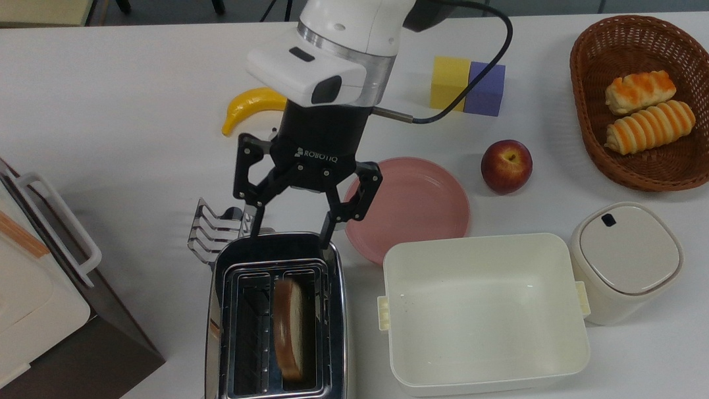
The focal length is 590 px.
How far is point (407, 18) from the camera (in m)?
0.582
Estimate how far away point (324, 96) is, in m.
0.468
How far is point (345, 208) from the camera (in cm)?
60.6
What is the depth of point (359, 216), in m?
0.603
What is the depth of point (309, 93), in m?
0.451
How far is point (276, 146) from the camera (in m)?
0.543
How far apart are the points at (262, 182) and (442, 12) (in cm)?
24.3
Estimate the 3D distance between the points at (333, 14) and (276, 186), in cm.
17.3
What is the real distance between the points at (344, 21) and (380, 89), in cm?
6.9
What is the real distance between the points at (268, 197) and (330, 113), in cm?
11.5
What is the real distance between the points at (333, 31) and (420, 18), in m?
0.146
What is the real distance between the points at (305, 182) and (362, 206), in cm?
6.4
